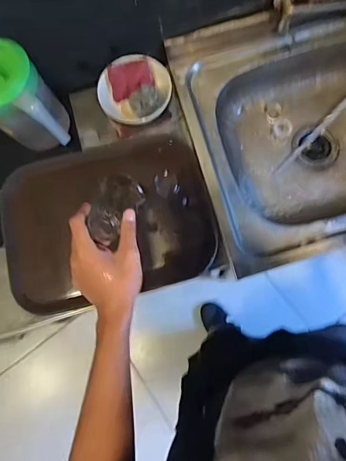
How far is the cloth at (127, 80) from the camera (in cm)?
81.5
